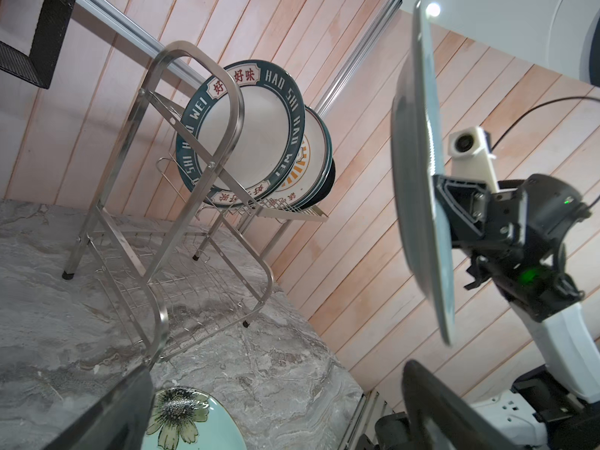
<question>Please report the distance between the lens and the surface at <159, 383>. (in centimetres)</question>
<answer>37.4 centimetres.</answer>
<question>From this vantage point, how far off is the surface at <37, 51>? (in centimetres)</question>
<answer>32.2 centimetres.</answer>
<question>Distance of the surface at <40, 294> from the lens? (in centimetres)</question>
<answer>34.8 centimetres.</answer>
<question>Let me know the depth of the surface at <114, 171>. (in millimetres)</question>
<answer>361 millimetres.</answer>
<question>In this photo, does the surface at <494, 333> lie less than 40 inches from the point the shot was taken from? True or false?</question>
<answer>True.</answer>
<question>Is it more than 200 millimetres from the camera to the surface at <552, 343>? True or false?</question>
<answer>True.</answer>
